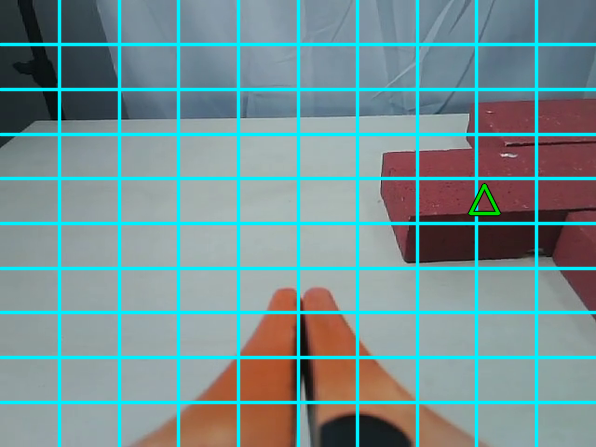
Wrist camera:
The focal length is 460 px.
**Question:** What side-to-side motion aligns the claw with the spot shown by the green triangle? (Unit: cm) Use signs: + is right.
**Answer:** 15.7

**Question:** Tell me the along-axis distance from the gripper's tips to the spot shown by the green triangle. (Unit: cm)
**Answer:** 26.5

